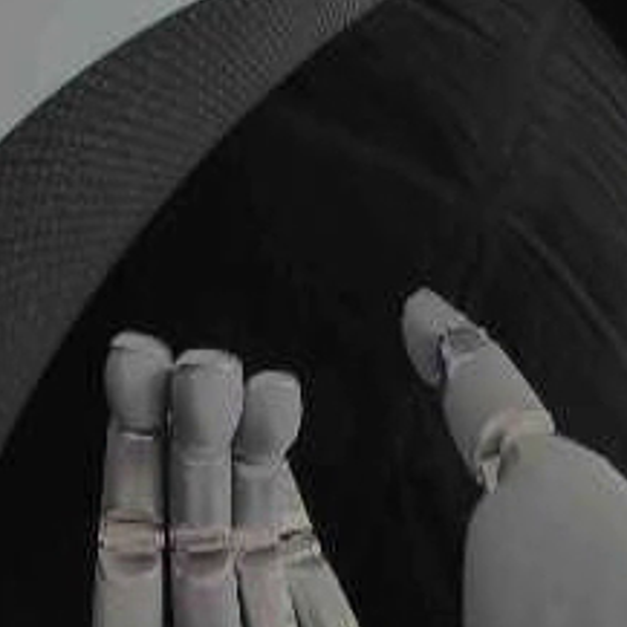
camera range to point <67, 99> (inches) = 6.6
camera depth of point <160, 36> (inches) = 8.1
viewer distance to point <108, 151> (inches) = 8.8
